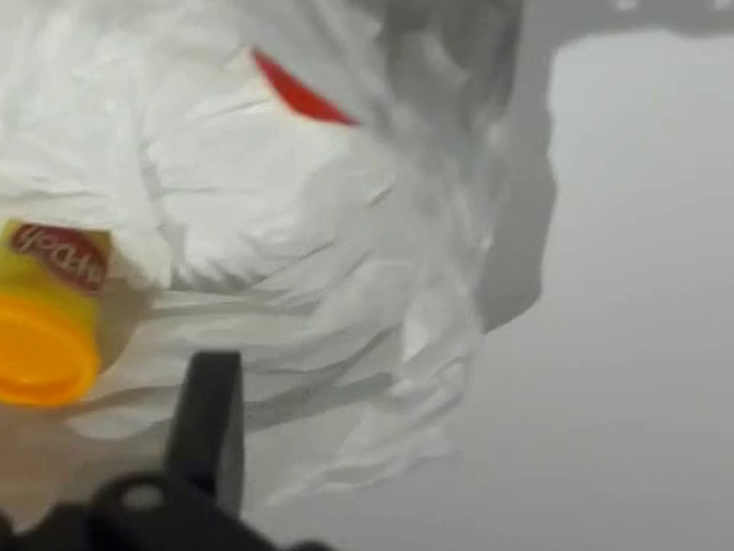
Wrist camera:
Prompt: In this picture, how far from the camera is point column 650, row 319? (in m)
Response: 0.387 m

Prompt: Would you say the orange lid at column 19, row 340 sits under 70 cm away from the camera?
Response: yes

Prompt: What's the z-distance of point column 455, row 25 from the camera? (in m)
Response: 0.239 m

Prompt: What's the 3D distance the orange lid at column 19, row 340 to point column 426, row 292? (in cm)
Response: 14.1 cm

